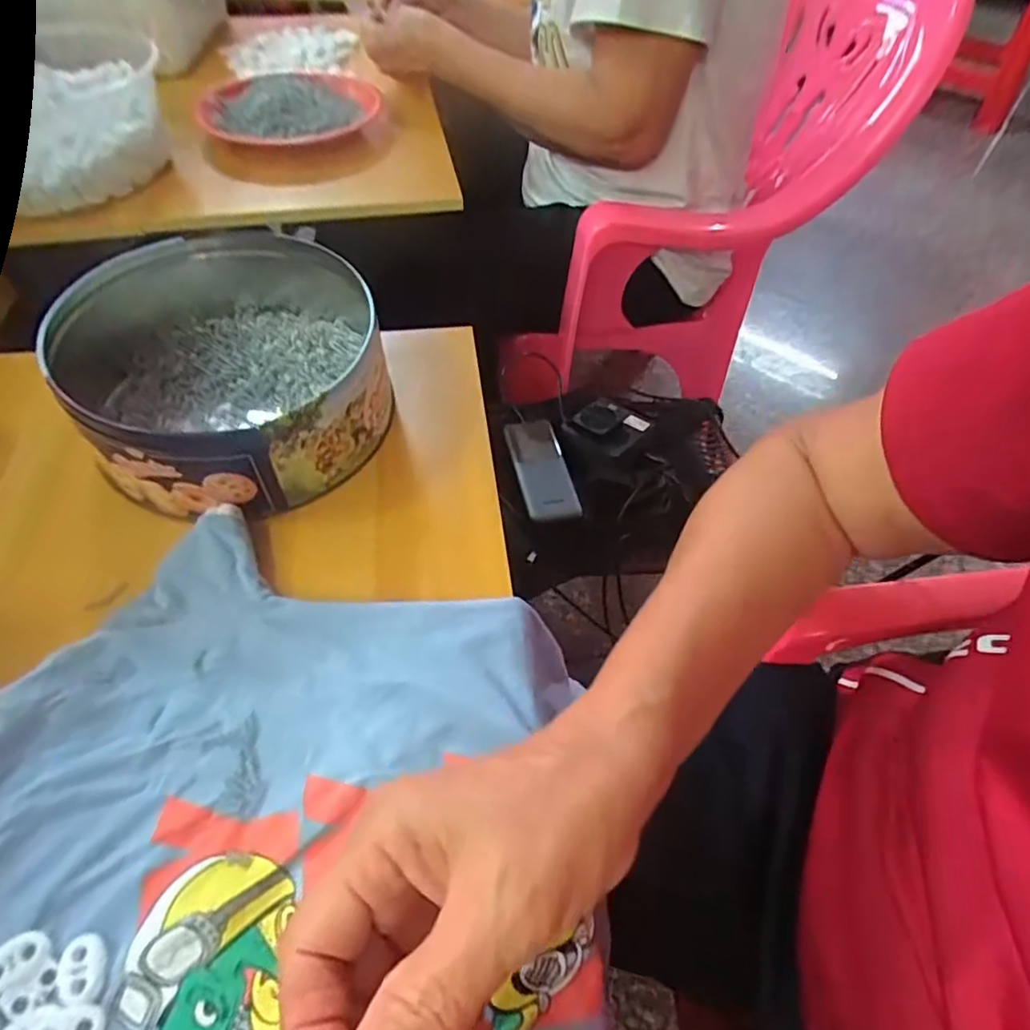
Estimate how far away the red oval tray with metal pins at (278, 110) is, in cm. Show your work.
Endpoints: (196, 110), (381, 109)
Real span ≈ 20.9 cm
Span in pixels = √((381 - 196)² + (110 - 109)²) = 185 px
Focal length ≈ 620 px
Distance from the camera = focal length × real span / span in pixels = 620 × 20.9 / 185 = 70.0 cm
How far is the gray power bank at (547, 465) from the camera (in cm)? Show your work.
Endpoints: (527, 421), (557, 521)
Real span ≈ 10.6 cm
Span in pixels = √((557 - 527)² + (521 - 421)²) = 104 px
Distance from the camera = focal length × real span / span in pixels = 620 × 10.6 / 104 = 63.2 cm
